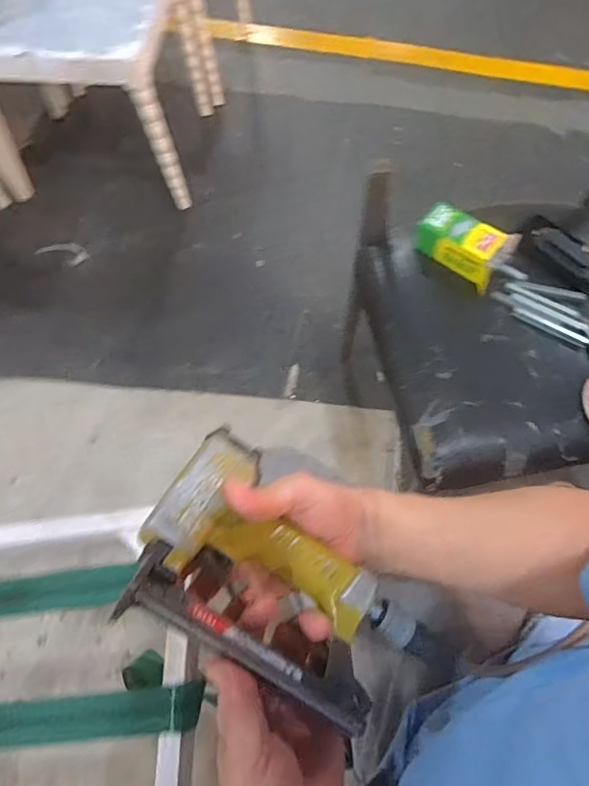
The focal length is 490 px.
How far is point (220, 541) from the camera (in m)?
0.32
